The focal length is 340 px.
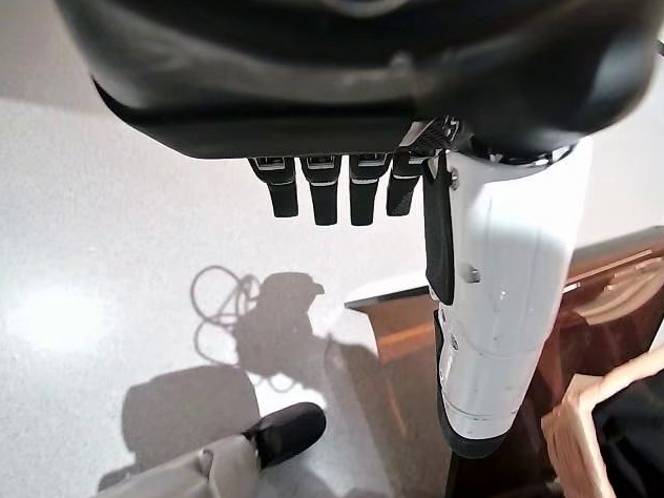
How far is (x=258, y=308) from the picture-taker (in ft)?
1.92

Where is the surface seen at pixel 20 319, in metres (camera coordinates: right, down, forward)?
(-0.463, 0.105, 0.516)

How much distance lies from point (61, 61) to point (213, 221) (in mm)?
472

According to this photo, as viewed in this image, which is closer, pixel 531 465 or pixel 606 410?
pixel 606 410

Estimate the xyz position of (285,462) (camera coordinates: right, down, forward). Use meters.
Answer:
(-0.069, 0.316, 0.507)

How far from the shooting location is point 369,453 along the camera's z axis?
20.86 inches

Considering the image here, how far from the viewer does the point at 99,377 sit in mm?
506

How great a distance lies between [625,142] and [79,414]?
1.41m

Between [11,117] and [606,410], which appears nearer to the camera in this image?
[606,410]

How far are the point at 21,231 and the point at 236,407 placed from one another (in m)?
0.45

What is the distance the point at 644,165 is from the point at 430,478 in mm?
1037

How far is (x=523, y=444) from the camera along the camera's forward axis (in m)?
0.64

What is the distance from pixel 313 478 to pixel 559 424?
1.336ft

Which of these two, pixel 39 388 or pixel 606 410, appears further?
pixel 39 388

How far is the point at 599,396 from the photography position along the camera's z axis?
0.19 metres

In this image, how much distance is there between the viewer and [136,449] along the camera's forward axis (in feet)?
1.58

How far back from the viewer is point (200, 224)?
62.0 cm

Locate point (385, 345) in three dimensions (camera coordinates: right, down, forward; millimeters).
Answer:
(94, 170, 600)

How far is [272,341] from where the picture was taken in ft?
1.86

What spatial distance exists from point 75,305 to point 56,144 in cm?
31.0

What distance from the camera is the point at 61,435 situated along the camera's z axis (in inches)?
18.66
